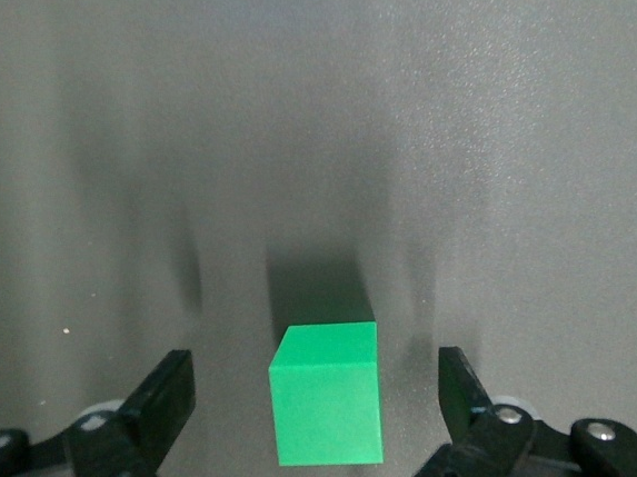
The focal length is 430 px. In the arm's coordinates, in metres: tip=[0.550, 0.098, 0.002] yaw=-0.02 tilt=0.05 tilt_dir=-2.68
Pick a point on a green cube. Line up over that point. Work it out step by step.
Green cube: pixel (328, 394)
Where the gripper would land: (317, 377)
Error right in the image ≈ 0.007 m
Error up in the image ≈ 0.010 m, after correcting for the viewing angle (in raw pixels, the point is below the landing spot)
Image right, in the arm's axes = (cos(yaw), sin(yaw)) = (cos(-0.02), sin(-0.02)) = (1.000, -0.020)
Image up, in the arm's axes = (-sin(yaw), cos(yaw)) = (0.020, 1.000)
Move = error right × image right + error up × image up = 0.007 × (1.000, -0.020) + 0.010 × (0.020, 1.000) = (0.007, 0.010) m
Target = tip + move = (0.550, 0.098) + (0.007, 0.010) = (0.557, 0.108) m
Distance to move = √(0.007² + 0.010²) = 0.012 m
Lined up before moving (within 0.02 m)? 0.012 < 0.02, so yes
